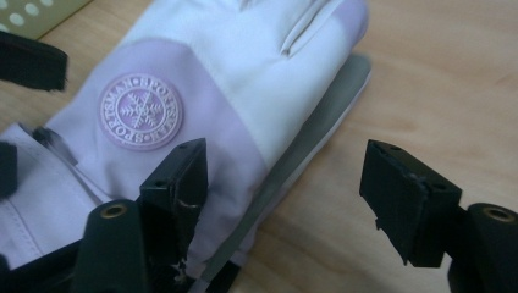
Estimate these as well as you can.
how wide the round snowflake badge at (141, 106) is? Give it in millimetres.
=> 26
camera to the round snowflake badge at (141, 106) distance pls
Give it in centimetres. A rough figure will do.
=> 9
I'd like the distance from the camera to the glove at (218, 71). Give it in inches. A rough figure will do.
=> 4
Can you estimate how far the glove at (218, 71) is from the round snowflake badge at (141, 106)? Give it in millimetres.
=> 29
